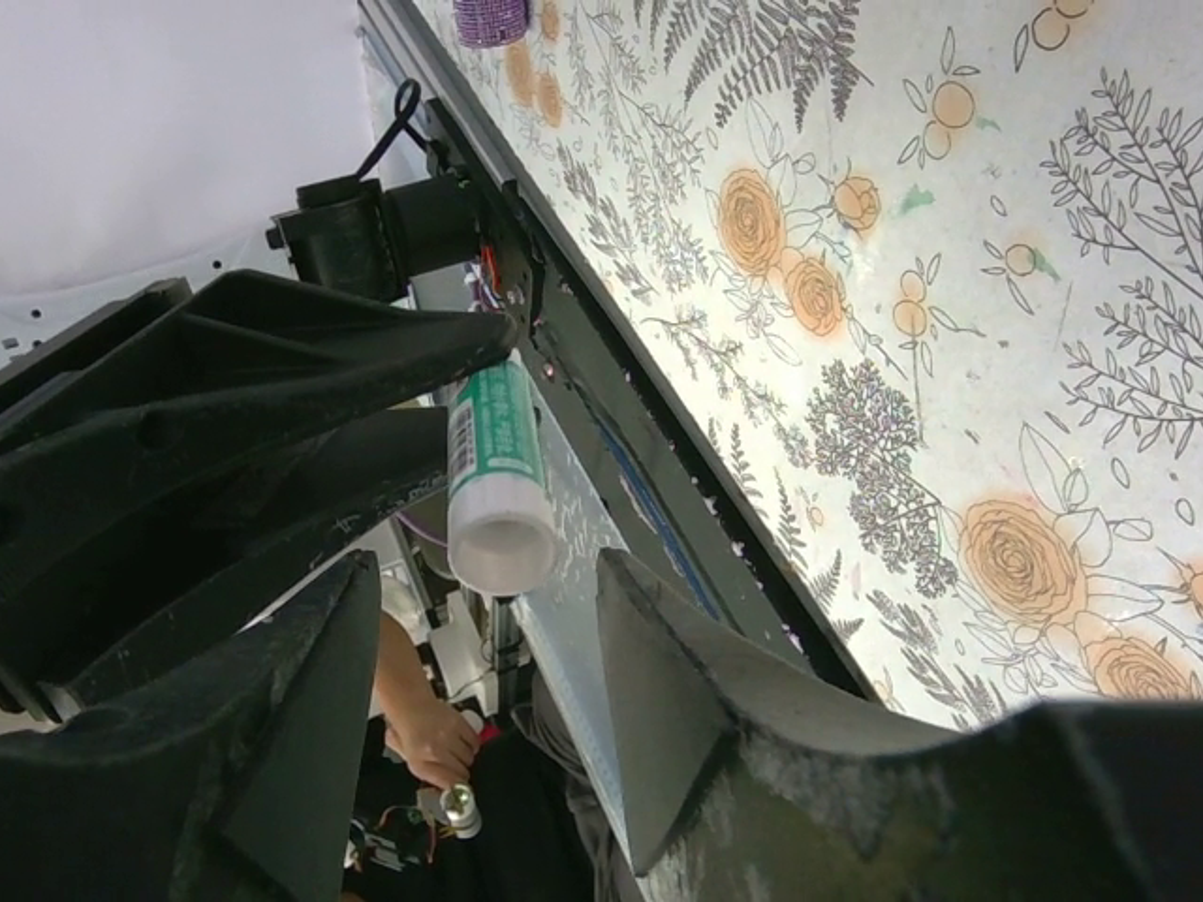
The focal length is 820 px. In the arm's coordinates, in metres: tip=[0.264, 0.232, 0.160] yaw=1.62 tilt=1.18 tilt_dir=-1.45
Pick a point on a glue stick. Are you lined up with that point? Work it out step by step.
Glue stick: pixel (499, 506)
Going straight down, the gripper lands at: (488, 560)
Error right in the image ≈ -0.003 m
Error up in the image ≈ 0.011 m
Image right, in the arm's axes = (cos(yaw), sin(yaw)) = (cos(1.62), sin(1.62)) = (-0.049, 0.999)
Image up, in the arm's axes = (-sin(yaw), cos(yaw)) = (-0.999, -0.049)
Move = error right × image right + error up × image up = -0.003 × (-0.049, 0.999) + 0.011 × (-0.999, -0.049) = (-0.011, -0.004) m
Goal = tip + move = (0.264, 0.232) + (-0.011, -0.004) = (0.253, 0.228) m
Distance to move = √((-0.011)² + (-0.004)²) = 0.012 m
Lined up (within 0.02 m)? 0.012 < 0.02, so yes
